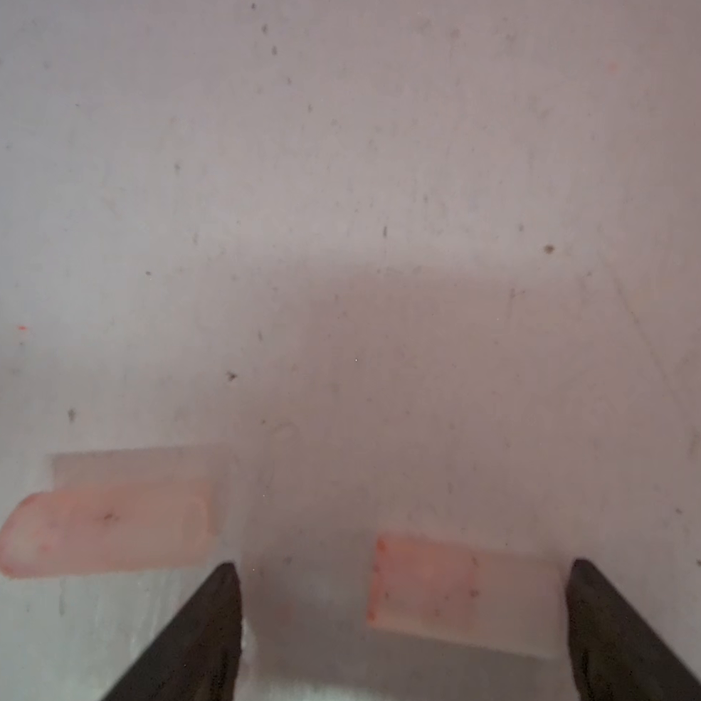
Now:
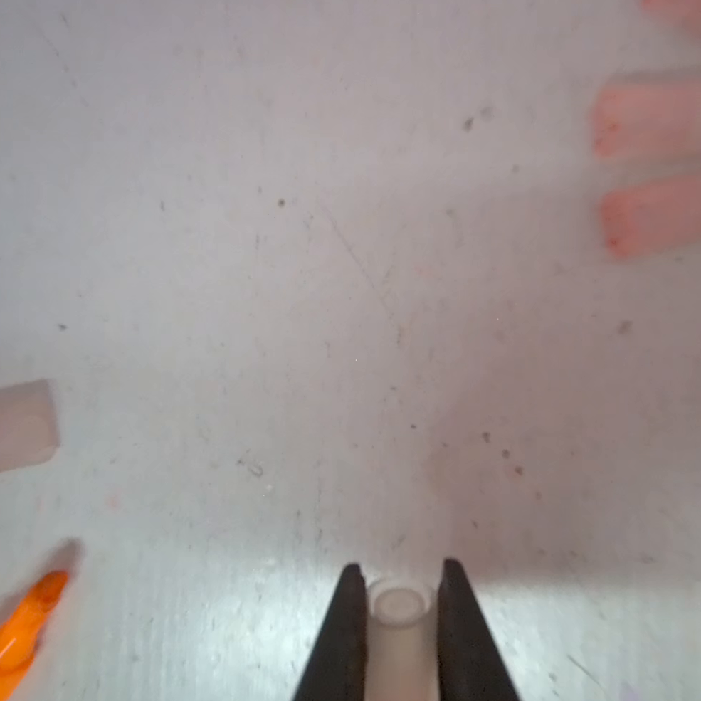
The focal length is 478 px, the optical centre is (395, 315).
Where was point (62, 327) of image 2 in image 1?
[235, 375]
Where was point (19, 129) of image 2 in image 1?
[196, 103]
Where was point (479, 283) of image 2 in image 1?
out of view
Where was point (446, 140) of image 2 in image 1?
out of view
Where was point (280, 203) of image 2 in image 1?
[549, 249]
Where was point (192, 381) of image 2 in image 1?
[408, 469]
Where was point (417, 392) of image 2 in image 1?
out of view
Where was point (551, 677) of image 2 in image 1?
out of view
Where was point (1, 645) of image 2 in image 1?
out of view
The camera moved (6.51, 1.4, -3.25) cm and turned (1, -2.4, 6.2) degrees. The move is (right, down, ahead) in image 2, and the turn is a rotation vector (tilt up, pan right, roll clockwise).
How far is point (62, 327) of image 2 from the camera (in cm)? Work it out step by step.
In image 1: (235, 375)
Lens distortion: small
Corrected for the turn = (235, 375) rotated by (-1, 2.4, -6.2) degrees = (264, 398)
Shift in x = 264 − 62 = 202 px
Pixels from centre = 264 − 395 = -131 px
Depth = (focal length × move right − pixels from centre × move ahead) ÷ shift = (478 × 6.51 − (-131) × (-3.25)) ÷ 202 = (3111.78 − 425.75) ÷ 202 = 2686.03 ÷ 202 = 13.3 cm
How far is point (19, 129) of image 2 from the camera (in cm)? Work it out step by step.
In image 1: (196, 103)
Lens distortion: small, but non-square pixels can throw off triangulation
Estimated depth ≈ 13.6 cm
